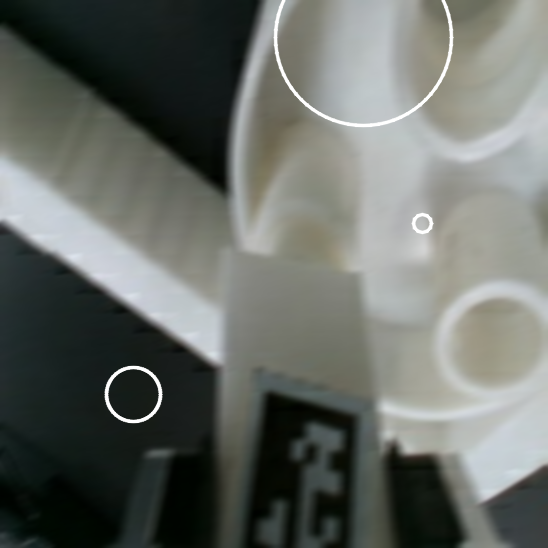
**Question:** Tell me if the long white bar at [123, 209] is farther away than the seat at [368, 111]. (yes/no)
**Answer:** Yes.

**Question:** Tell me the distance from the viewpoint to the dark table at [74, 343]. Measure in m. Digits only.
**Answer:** 0.230

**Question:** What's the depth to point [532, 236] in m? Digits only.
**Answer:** 0.106

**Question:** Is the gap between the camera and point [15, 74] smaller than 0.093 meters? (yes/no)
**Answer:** No.

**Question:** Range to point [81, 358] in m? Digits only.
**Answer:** 0.235

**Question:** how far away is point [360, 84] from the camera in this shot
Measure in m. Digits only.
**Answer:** 0.109

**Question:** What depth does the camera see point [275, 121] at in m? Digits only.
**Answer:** 0.117

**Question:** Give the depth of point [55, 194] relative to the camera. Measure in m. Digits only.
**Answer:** 0.125

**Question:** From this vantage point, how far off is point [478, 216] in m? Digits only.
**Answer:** 0.111

